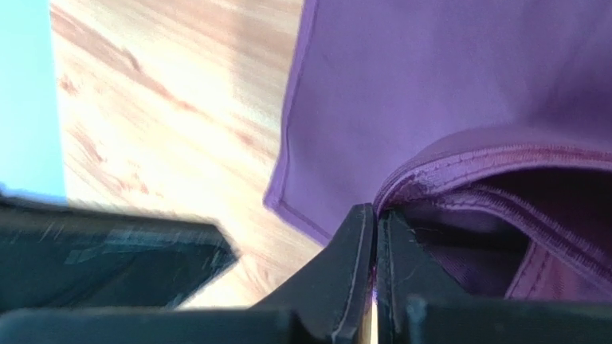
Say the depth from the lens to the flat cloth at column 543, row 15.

165mm

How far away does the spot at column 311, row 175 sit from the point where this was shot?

268mm

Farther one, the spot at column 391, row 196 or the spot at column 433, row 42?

the spot at column 433, row 42

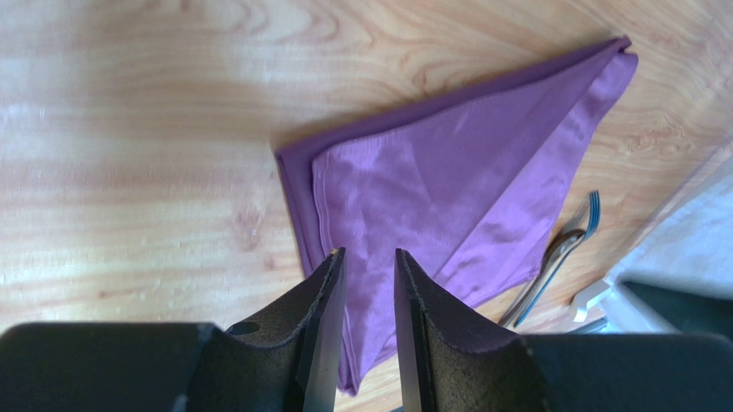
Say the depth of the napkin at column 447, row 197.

252mm

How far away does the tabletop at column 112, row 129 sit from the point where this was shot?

131mm

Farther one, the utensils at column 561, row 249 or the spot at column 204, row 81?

the utensils at column 561, row 249

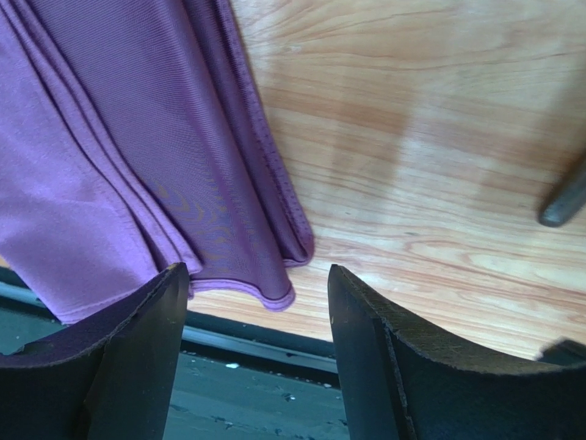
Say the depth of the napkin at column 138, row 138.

158mm

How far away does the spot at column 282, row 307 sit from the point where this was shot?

203mm

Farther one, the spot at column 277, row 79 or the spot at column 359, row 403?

the spot at column 277, row 79

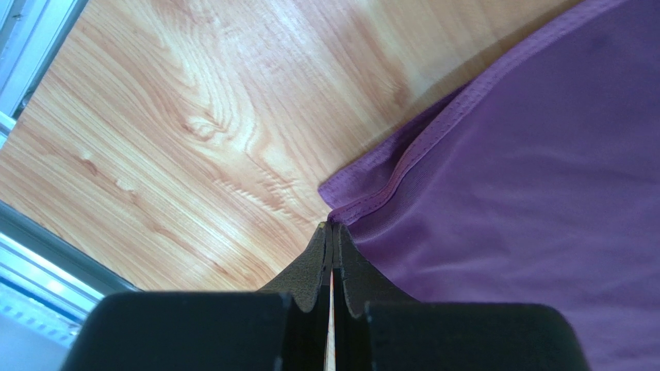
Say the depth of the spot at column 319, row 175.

182mm

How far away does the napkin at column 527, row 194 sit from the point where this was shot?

168mm

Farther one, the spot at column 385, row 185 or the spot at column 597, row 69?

the spot at column 385, row 185

